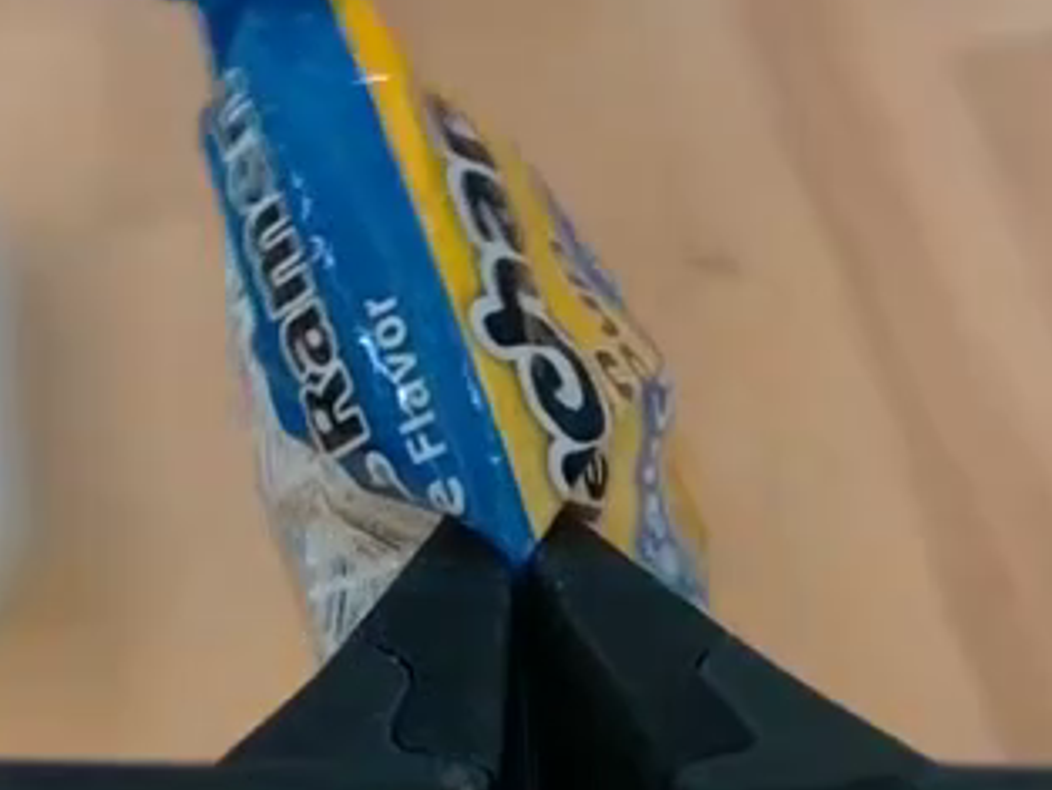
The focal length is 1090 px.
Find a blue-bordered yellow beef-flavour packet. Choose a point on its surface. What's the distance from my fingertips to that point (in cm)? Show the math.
Where the fingertips would meet: at (497, 538), depth ~ 11.0 cm
Blue-bordered yellow beef-flavour packet: at (448, 368), depth ~ 10.0 cm
Ahead = object depth - fingertip depth = 10.0 - 11.0 = -1.0 cm
Right of the fingertips ~ -0.5 cm
Down from the fingertips ~ -1.7 cm
Straight-line distance = sqrt(ahead**2 + right**2 + down**2) = sqrt((-1.0)**2 + (-0.5)**2 + (-1.7)**2) = 2.0 cm
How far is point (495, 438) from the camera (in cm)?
9.7
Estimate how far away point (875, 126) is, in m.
0.29
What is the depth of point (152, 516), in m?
0.27
